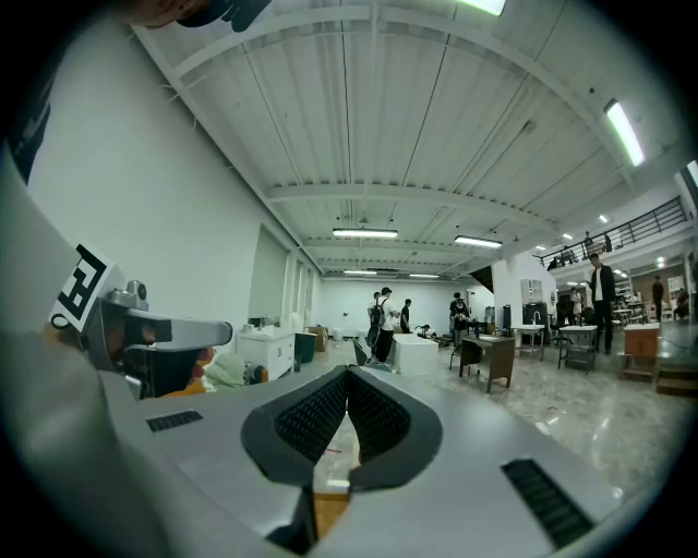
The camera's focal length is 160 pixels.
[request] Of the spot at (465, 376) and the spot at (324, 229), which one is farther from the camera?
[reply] The spot at (324, 229), by depth.
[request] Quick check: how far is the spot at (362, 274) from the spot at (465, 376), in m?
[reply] Just about 3.61 metres.
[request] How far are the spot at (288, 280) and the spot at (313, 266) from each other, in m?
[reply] Roughly 1.23 metres in a straight line.
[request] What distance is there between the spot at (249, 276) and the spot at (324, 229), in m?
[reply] Just about 1.94 metres.
